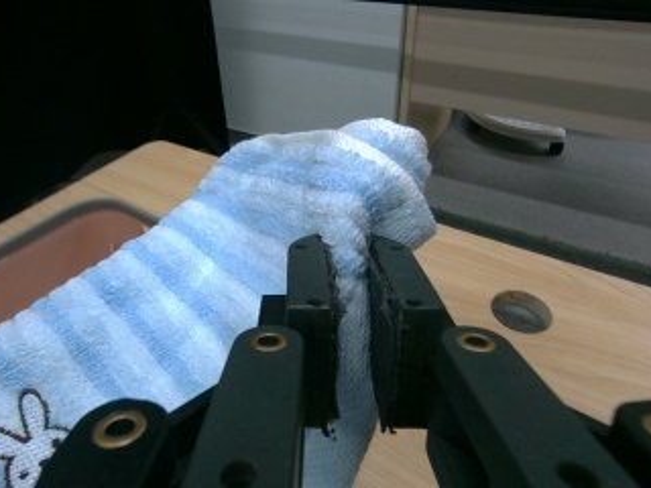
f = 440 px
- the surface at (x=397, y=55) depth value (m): 1.34
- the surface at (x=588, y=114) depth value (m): 1.22
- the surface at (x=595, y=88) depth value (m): 1.17
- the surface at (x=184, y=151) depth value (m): 0.63
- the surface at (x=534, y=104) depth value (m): 1.27
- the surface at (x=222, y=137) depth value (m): 1.57
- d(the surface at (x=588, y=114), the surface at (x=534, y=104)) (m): 0.14
